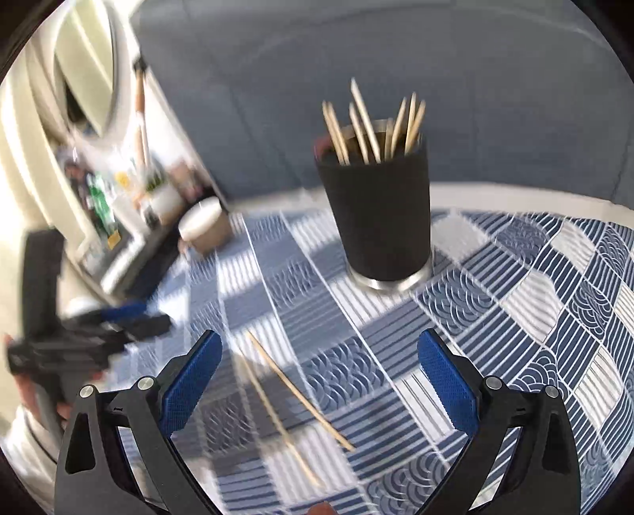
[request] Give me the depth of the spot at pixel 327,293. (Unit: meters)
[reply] 0.31
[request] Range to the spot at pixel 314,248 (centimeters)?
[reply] 37
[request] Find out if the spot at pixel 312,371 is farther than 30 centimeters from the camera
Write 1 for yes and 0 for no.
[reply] 0
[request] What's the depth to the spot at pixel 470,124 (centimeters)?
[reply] 27
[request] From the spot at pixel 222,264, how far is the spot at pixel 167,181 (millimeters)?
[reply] 283
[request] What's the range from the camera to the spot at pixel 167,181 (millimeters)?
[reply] 487
